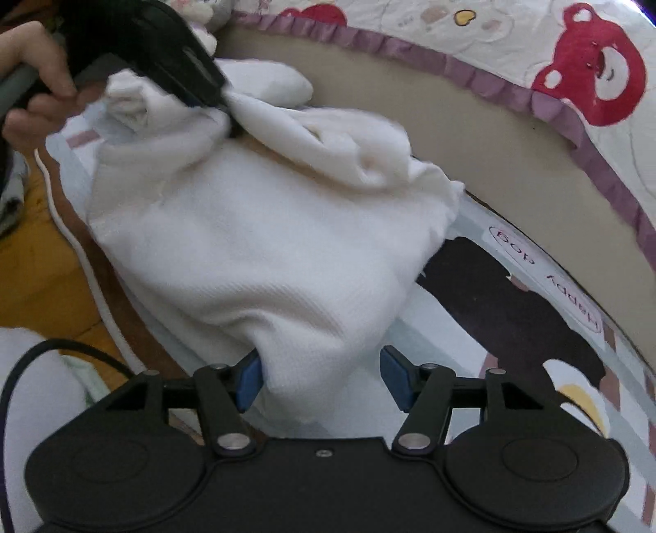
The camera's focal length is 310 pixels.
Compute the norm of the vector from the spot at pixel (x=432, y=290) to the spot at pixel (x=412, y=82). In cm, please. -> 41.2 cm
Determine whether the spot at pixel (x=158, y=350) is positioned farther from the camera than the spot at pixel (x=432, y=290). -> No
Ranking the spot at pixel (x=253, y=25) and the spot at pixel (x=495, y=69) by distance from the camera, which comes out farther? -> The spot at pixel (x=253, y=25)
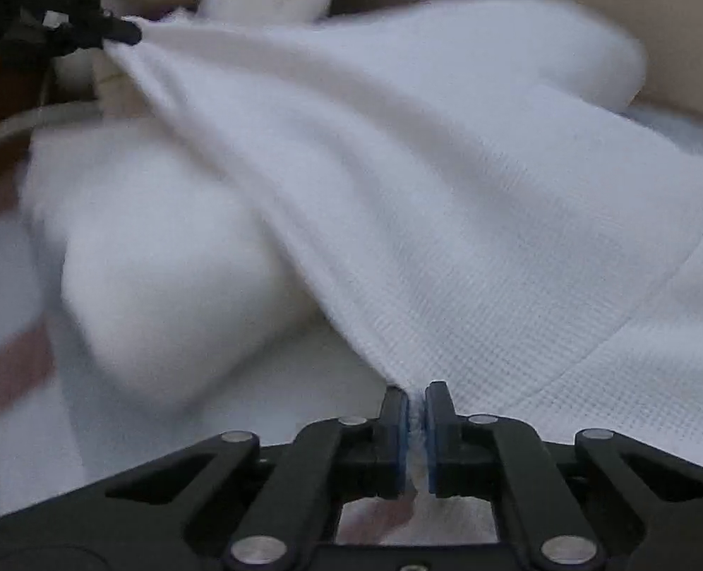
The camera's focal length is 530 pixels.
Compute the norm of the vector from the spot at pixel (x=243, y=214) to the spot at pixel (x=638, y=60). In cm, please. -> 28.9 cm
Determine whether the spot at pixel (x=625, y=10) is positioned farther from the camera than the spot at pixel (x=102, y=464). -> Yes
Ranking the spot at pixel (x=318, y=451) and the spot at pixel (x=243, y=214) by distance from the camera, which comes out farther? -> The spot at pixel (x=243, y=214)
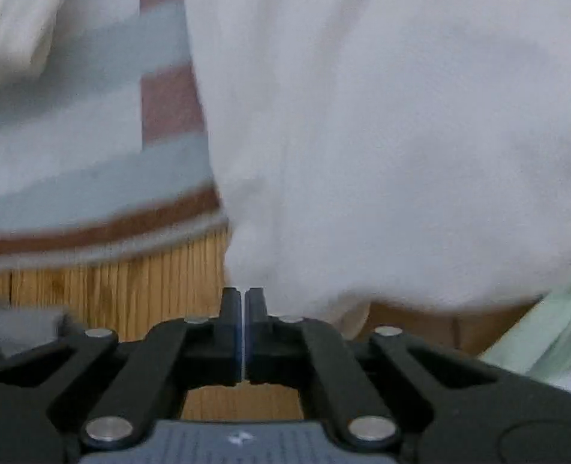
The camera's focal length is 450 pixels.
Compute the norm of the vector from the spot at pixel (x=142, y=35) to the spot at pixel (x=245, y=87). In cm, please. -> 10.2 cm
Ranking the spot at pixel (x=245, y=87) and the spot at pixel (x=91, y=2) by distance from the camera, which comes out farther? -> The spot at pixel (x=91, y=2)
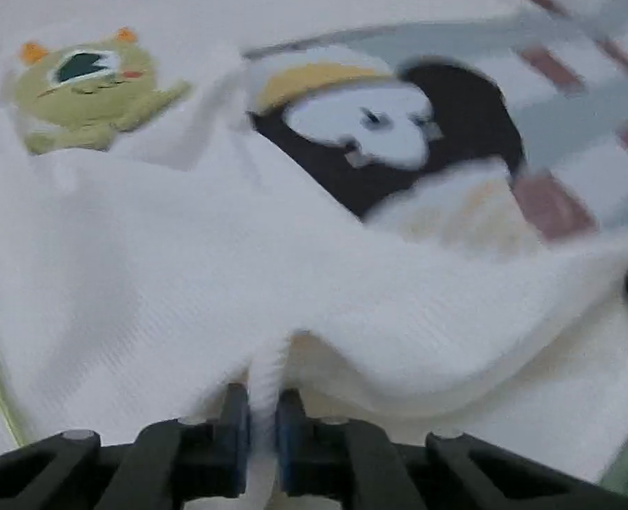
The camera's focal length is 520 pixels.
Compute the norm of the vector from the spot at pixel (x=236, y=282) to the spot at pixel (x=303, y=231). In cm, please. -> 4.6 cm
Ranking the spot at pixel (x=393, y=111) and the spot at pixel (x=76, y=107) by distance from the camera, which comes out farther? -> The spot at pixel (x=393, y=111)
